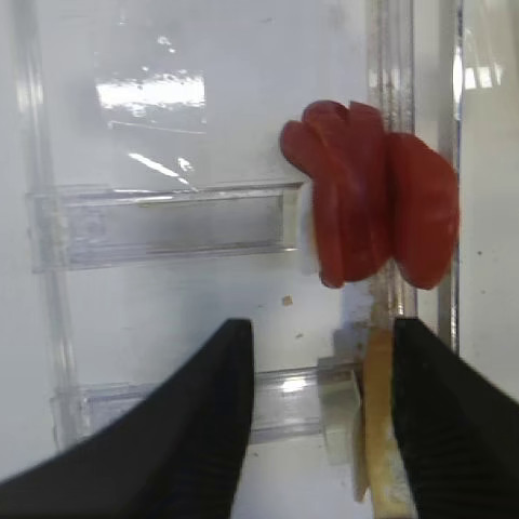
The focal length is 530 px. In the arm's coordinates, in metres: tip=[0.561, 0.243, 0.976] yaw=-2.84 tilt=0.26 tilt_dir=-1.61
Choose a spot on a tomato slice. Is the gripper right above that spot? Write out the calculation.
Tomato slice: pixel (425, 183)
Spot straight below the gripper: (293, 251)
Error right in the picture ~ 0.045 m
Error up in the picture ~ 0.037 m
Picture right, in the arm's axes = (cos(yaw), sin(yaw)) = (cos(-2.84), sin(-2.84)) = (-0.955, -0.297)
Picture up, in the arm's axes = (-sin(yaw), cos(yaw)) = (0.297, -0.955)
Move = error right * picture right + error up * picture up = 0.045 * (-0.955, -0.297) + 0.037 * (0.297, -0.955) = (-0.032, -0.049) m
Target = tip + move = (0.561, 0.243) + (-0.032, -0.049) = (0.529, 0.194) m
Length of the move = sqrt((-0.032)**2 + (-0.049)**2) = 0.059 m
Lined up (within 0.02 m)? 0.059 >= 0.02, so no
